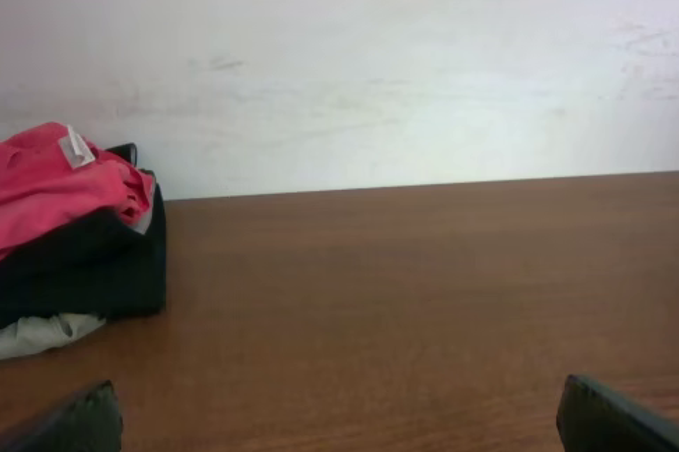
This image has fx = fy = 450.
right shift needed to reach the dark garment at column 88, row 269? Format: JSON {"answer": false}
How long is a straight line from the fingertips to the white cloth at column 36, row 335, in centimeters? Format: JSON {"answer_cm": 33.6}
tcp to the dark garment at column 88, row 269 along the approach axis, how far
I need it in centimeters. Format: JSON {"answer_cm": 25.9}
